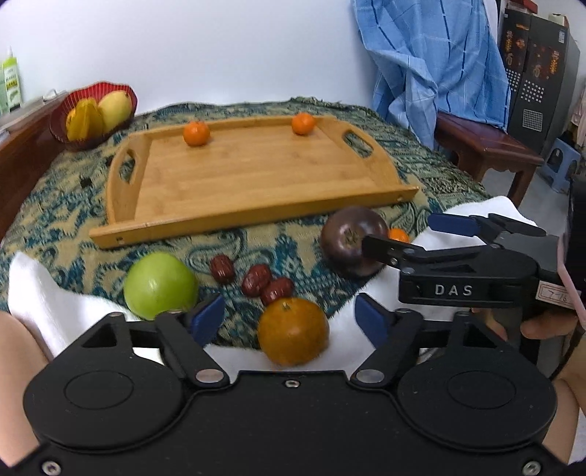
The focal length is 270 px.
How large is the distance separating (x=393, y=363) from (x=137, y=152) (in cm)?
40.0

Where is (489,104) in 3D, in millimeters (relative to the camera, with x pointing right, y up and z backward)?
(835, 531, -830)

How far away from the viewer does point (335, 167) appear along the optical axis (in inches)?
14.35

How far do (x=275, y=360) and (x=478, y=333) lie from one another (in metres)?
0.135

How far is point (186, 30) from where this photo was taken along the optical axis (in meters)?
0.554

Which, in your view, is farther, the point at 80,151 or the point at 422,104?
the point at 422,104

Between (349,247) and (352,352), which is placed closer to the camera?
(352,352)

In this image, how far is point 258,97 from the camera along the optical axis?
754 millimetres

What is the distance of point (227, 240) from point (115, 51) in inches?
27.58

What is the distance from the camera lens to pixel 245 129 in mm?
440

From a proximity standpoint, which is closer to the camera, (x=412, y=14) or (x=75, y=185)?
(x=75, y=185)

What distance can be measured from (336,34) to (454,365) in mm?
907

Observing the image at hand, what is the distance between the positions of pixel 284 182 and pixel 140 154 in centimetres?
21.7

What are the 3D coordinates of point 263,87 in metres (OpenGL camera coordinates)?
(-0.083, 0.429, -0.738)

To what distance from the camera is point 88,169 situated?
0.345 meters

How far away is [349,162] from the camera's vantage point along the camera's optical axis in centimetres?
38.0

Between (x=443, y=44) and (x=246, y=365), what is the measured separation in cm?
98.7

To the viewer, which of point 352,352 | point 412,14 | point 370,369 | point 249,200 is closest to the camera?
point 370,369

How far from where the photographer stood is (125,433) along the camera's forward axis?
0.035m

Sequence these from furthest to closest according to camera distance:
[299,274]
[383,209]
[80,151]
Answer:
[80,151]
[383,209]
[299,274]

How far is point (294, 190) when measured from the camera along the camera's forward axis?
0.315 m

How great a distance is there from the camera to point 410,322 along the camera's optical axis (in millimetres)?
88

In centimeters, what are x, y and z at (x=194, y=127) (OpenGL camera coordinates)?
(-14.3, 15.1, -36.5)
